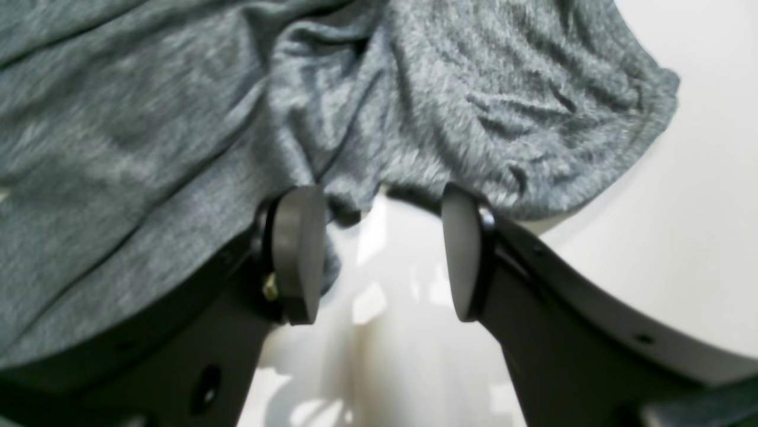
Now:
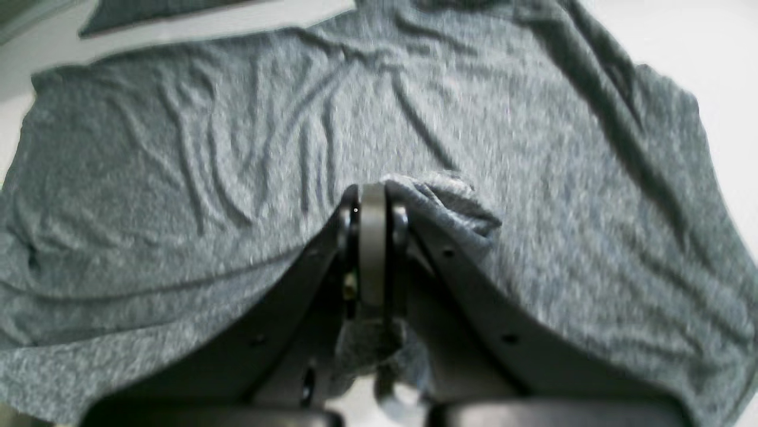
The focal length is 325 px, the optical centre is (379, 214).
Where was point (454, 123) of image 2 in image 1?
out of view
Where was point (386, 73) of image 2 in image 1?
out of view
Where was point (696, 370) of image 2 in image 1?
[567, 127]
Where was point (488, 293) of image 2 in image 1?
on the gripper
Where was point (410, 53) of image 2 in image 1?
out of view
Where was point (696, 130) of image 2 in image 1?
out of view
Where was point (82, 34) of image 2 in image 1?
out of view
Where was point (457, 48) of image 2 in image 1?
out of view
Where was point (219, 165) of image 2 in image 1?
out of view
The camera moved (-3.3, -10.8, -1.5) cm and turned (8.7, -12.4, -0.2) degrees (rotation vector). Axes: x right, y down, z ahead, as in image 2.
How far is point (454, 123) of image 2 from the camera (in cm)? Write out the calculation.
Match in image 1: out of view, so can't triangulate
Depth by eye ≈ 26.6 cm
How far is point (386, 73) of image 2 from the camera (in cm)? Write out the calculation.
Match in image 1: out of view, so can't triangulate
Depth by eye ≈ 29.9 cm
